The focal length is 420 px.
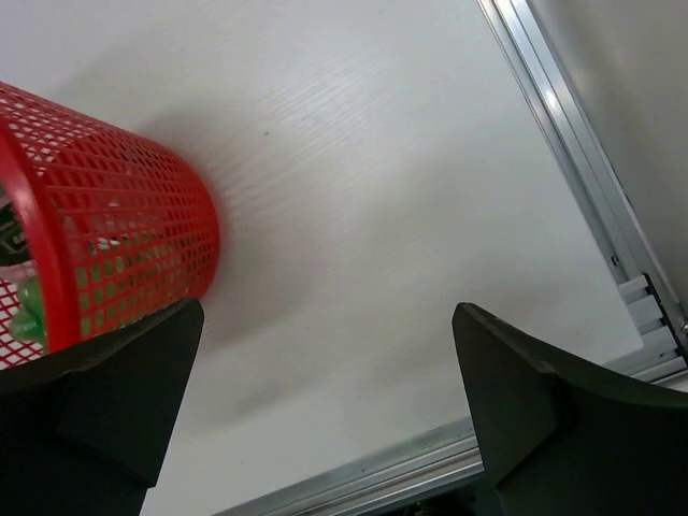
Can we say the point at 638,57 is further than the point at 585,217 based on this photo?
No

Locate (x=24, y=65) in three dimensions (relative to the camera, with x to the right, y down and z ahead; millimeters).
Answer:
(-290, -181, 377)

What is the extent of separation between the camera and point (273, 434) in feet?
1.33

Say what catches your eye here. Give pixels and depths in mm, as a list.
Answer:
- aluminium table rail (581, 151): 336 mm
- bin (119, 242): 218 mm

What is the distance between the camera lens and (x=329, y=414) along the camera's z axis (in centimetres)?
39.1

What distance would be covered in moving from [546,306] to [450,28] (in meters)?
0.23

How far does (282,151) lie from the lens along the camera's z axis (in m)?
0.35

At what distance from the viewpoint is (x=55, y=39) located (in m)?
0.37

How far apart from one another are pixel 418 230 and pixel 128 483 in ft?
0.93

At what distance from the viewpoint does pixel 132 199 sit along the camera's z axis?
0.790ft

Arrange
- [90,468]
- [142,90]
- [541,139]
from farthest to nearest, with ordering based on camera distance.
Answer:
[142,90]
[541,139]
[90,468]

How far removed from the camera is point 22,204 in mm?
160

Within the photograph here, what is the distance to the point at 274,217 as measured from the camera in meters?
0.36

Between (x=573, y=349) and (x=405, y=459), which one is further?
(x=405, y=459)

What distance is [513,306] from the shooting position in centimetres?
34.6

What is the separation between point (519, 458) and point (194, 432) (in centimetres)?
40.0

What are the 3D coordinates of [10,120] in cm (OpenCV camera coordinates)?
(-14.2, -6.1, 17.7)

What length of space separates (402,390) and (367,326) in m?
0.07
